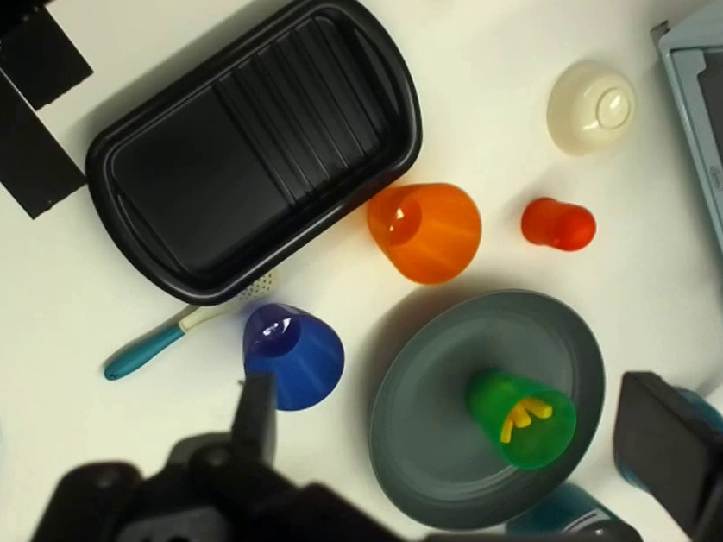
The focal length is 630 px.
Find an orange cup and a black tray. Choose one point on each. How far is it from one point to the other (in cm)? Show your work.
Orange cup: pixel (558, 223), depth ~ 55.2 cm
Black tray: pixel (252, 154), depth ~ 50.5 cm
Difference in the image plane ~ 26.7 cm
Depth difference = 55.2 - 50.5 = 4.7 cm
Distance = sqrt(difference in the image plane**2 + depth difference**2) = sqrt(26.7**2 + 4.7**2) = 27.1 cm
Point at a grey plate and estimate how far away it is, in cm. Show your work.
Pixel: (512, 333)
Edge pixels: (384, 490), (588, 328)
Apparent span = sqrt((588 - 384)**2 + (490 - 328)**2) = 260 px
Real span ~ 25.5 cm
Depth = focal length * real span / apparent span = 630 * 25.5 / 260 = 61.8 cm
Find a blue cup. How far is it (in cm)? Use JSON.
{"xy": [290, 343], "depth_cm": 48.5}
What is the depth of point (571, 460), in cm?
66.6
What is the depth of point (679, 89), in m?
0.568
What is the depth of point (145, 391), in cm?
54.2
